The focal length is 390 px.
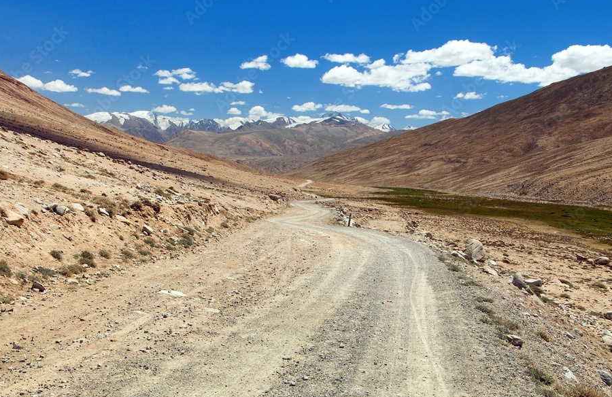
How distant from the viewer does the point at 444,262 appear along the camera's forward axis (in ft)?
73.4

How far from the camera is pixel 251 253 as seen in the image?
21433 mm

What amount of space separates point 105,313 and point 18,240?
17.6 ft

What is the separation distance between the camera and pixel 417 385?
8.38 m

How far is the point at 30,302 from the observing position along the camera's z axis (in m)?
11.0

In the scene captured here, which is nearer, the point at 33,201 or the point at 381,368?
the point at 381,368

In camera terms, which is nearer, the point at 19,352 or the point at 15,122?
the point at 19,352

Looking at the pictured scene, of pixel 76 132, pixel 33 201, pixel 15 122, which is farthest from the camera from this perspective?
pixel 76 132

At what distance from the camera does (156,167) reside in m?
60.9

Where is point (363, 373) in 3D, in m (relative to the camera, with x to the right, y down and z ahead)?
(1.29, 3.94, 8.80)

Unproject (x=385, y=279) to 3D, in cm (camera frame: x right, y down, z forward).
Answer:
(362, 367, 1787)

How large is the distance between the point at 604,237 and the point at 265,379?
5360 centimetres

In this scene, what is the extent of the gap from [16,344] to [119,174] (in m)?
28.1

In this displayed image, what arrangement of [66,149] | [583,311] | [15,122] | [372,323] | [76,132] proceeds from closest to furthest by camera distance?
[372,323], [583,311], [66,149], [15,122], [76,132]

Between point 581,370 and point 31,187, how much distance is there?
22358 mm

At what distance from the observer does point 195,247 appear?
70.0ft

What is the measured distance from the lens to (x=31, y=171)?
71.6 ft

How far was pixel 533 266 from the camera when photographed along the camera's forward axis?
1162 inches

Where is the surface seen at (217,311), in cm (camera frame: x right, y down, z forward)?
(-274, 352, 1204)

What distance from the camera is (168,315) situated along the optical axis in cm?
1121

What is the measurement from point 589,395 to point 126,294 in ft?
41.6

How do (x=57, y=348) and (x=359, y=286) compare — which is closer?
(x=57, y=348)

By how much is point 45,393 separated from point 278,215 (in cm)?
3995
